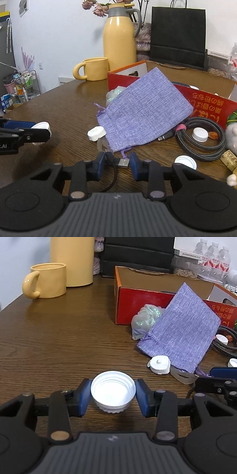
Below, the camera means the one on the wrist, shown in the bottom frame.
Comparing the round white plastic bottle cap at (113,392) and the brown wooden table at (36,340), the more distant object is the brown wooden table.
distance from the round white plastic bottle cap at (113,392) to the brown wooden table at (36,340) is roughly 18 centimeters
The round white plastic bottle cap at (113,392) is roughly 4 centimeters across.
